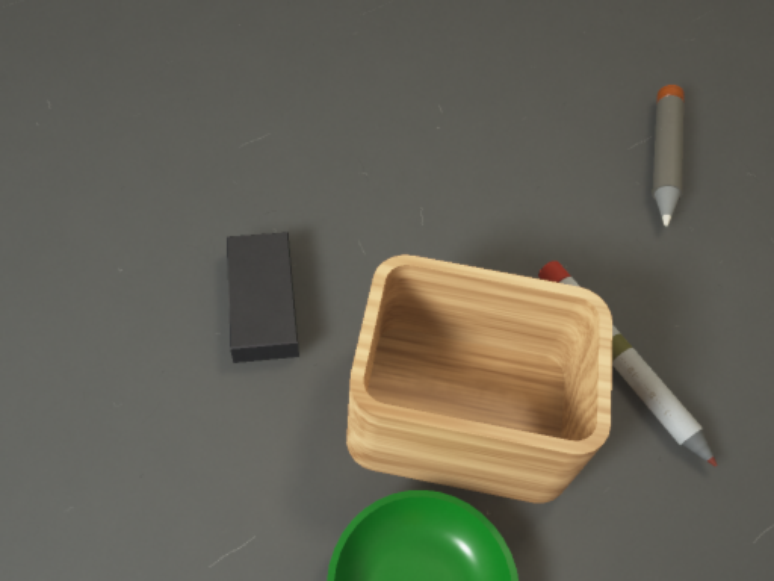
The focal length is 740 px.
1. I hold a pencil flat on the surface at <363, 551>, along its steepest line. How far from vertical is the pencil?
48 degrees
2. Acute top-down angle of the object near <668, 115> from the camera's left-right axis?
77 degrees
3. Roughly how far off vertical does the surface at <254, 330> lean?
90 degrees
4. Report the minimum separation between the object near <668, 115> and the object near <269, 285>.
22 cm
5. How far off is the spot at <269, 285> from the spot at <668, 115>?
28 cm
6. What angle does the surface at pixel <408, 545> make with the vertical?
86 degrees
